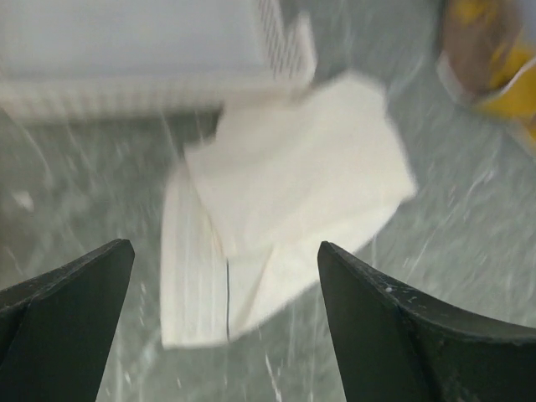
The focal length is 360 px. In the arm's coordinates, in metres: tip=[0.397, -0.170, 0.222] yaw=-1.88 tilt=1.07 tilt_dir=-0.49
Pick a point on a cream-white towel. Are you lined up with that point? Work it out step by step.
Cream-white towel: at (297, 182)
Where the gripper would land if lowered straight down: (163, 253)
Gap right in the picture: about 0.152 m
Gap up in the picture: about 0.084 m
Picture right, in the arm's axes = (cos(yaw), sin(yaw)) = (cos(-1.88), sin(-1.88)) = (-0.304, -0.953)
Picture up, in the arm's axes = (-sin(yaw), cos(yaw)) = (0.953, -0.304)
Move = gap right * picture right + gap up * picture up = 0.152 * (-0.304, -0.953) + 0.084 * (0.953, -0.304) = (0.034, -0.170) m
Goal = tip + move = (0.397, -0.170) + (0.034, -0.170) = (0.431, -0.340) m
Length of the move = sqrt(0.034^2 + (-0.170)^2) = 0.173 m
Lined up (within 0.02 m)? 0.173 >= 0.02, so no
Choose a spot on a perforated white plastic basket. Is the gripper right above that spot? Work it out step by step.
Perforated white plastic basket: at (48, 98)
Where the gripper would land if lowered straight down: (163, 253)
Gap right in the picture: about -0.105 m
Gap up in the picture: about 0.124 m
Picture right, in the arm's axes = (cos(yaw), sin(yaw)) = (cos(-1.88), sin(-1.88)) = (-0.304, -0.953)
Picture up, in the arm's axes = (-sin(yaw), cos(yaw)) = (0.953, -0.304)
Move = gap right * picture right + gap up * picture up = -0.105 * (-0.304, -0.953) + 0.124 * (0.953, -0.304) = (0.150, 0.062) m
Goal = tip + move = (0.397, -0.170) + (0.150, 0.062) = (0.547, -0.108) m
Length of the move = sqrt(0.150^2 + 0.062^2) = 0.162 m
Lined up (within 0.02 m)? 0.162 >= 0.02, so no
